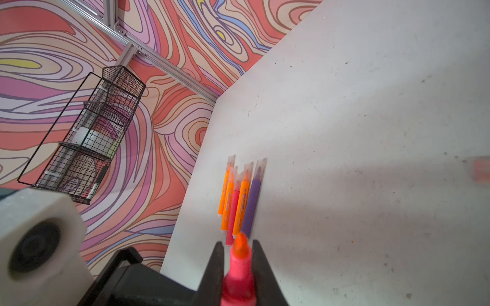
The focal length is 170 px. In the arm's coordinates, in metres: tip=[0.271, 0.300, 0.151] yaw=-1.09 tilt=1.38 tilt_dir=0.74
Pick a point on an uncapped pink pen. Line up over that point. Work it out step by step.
Uncapped pink pen: pixel (240, 275)
Where the gripper would land: (356, 281)
Error right in the image ~ 0.019 m (as if seen from straight overhead; perspective puts the point's pixel left of the landing spot)
Error up in the image ~ -0.016 m (as if seen from straight overhead; perspective puts the point's pixel above the landing spot)
Image right, in the arm's axes = (cos(yaw), sin(yaw)) = (cos(-1.09), sin(-1.09)) = (0.462, -0.887)
Image up, in the arm's axes = (-sin(yaw), cos(yaw)) = (0.887, 0.462)
Move = error right * image right + error up * image up = 0.019 * (0.462, -0.887) + (-0.016) * (0.887, 0.462) = (-0.005, -0.024) m
New position = tip + move = (0.271, 0.300) + (-0.005, -0.024) = (0.266, 0.276) m
Length of the move = sqrt((-0.005)**2 + (-0.024)**2) = 0.025 m
Already lined up (within 0.02 m)? 0.025 >= 0.02, so no
